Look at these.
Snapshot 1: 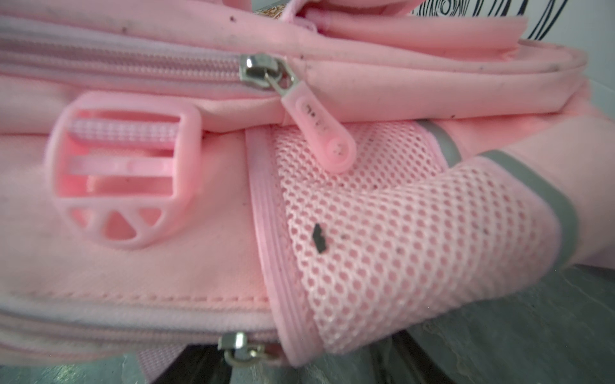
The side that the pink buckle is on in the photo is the left.
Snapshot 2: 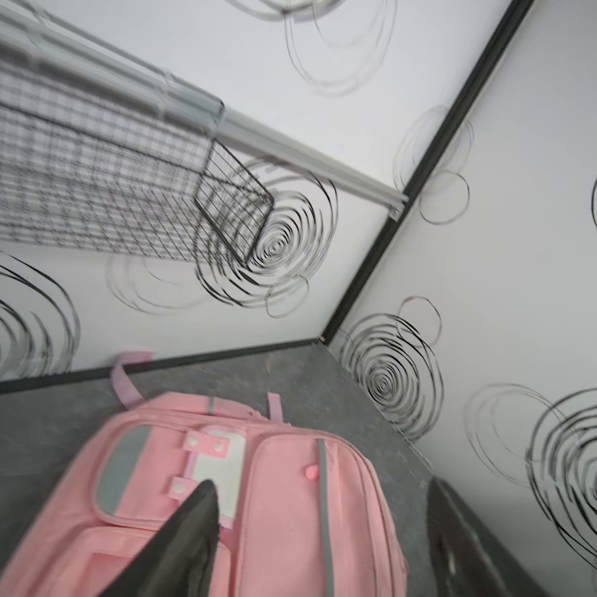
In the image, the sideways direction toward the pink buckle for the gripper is left.
